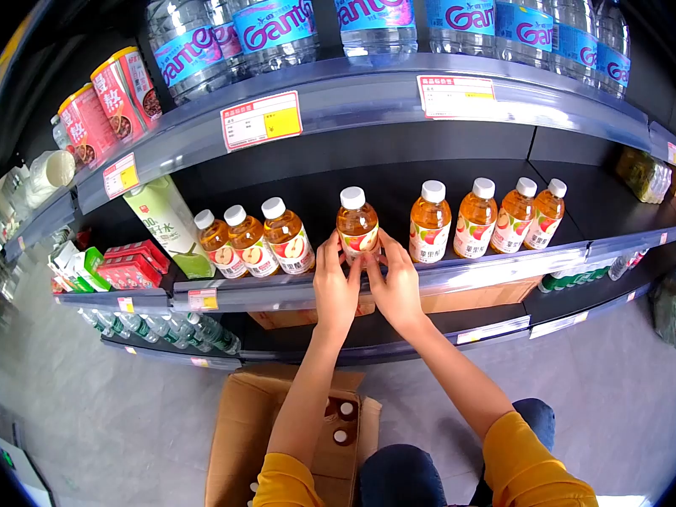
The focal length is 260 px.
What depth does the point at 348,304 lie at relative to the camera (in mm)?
342

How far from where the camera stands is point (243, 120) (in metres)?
0.196

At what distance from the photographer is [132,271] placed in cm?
42.5

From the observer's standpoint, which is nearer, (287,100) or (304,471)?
(287,100)

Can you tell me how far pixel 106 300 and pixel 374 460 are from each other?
99.8 cm

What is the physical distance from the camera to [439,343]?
29.4 centimetres

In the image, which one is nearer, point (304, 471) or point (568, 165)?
point (304, 471)

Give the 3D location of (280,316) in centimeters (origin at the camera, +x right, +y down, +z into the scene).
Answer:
(-15.8, 17.3, 68.6)

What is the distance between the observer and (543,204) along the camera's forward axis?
0.327m

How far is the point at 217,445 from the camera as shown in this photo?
1.363 feet

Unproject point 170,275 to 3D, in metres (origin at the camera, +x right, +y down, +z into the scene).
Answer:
(-0.366, 0.047, 0.485)

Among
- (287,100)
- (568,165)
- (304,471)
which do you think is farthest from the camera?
(568,165)

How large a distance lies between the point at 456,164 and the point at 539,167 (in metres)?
0.254

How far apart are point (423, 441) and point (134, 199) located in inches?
35.63

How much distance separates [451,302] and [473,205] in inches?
15.47

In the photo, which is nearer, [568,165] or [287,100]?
[287,100]

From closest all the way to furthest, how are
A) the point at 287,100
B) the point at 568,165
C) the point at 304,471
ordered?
the point at 287,100
the point at 304,471
the point at 568,165

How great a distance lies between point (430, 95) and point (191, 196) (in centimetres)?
69.6

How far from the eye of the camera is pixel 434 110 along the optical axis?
183mm

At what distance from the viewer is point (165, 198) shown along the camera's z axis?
33.6 centimetres

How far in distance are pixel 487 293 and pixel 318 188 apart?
0.513 meters

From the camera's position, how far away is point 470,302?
63.9 centimetres

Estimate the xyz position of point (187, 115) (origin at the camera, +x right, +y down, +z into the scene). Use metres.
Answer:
(-0.158, -0.144, 0.211)
